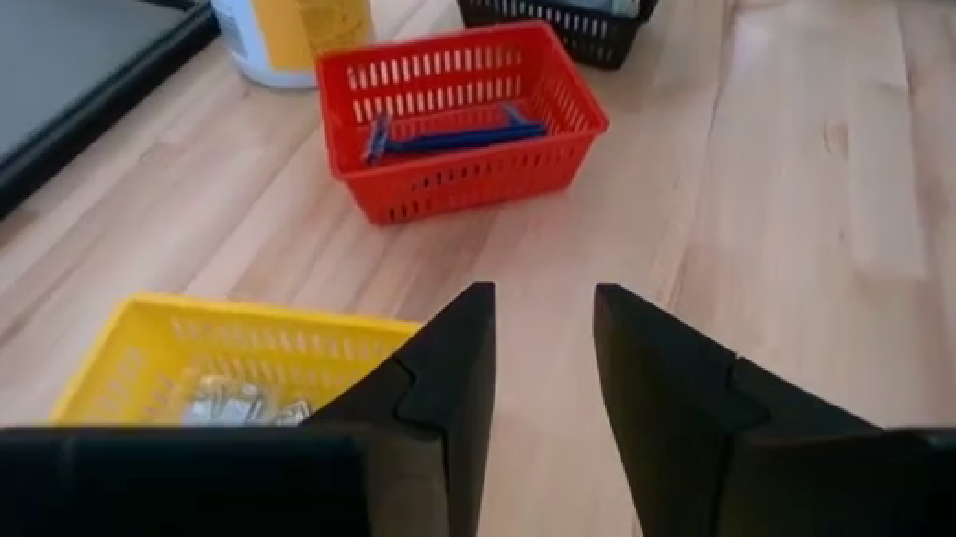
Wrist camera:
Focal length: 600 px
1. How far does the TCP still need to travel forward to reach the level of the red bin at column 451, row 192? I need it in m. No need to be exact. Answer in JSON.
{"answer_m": 0.23}
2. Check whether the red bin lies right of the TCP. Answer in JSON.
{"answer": false}
